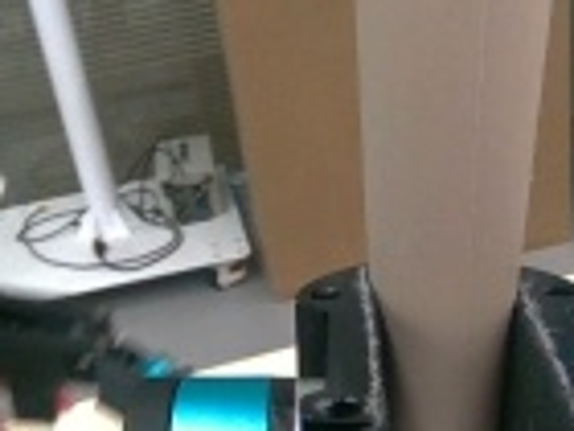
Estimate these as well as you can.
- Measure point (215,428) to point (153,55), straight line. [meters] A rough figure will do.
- 2.6 m
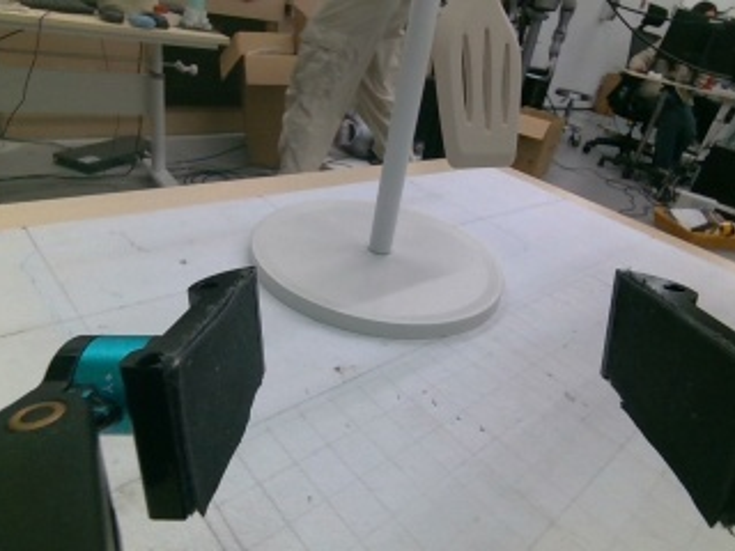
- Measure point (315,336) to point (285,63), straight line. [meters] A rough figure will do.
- 2.1 m
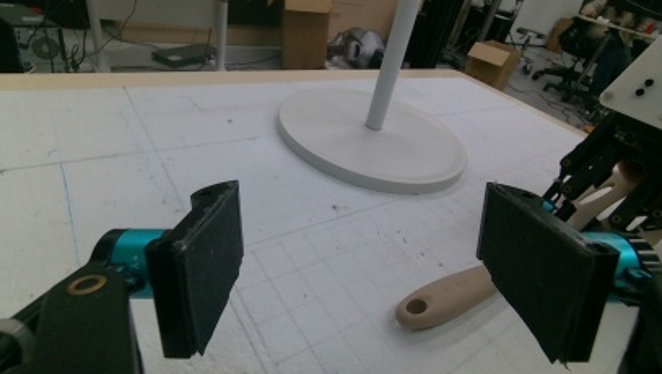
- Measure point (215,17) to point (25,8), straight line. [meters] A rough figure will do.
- 0.8 m
